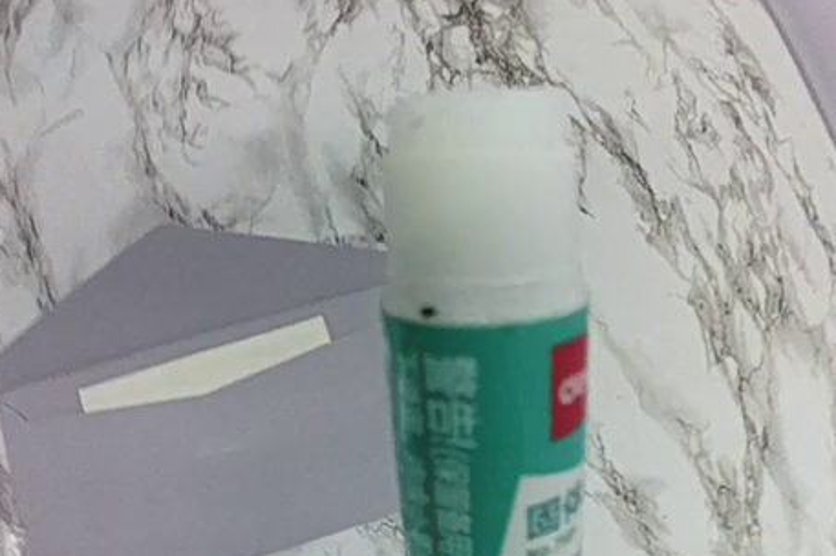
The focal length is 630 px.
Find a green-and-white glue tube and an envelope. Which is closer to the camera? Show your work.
Green-and-white glue tube: at (487, 293), depth ≈ 5.0 cm
Envelope: at (225, 443), depth ≈ 28.1 cm
Compare the depths: 5.0 < 28.1
Closer to the camera: green-and-white glue tube
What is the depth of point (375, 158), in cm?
34.8
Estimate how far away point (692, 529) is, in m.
0.337
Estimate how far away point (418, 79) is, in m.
0.371
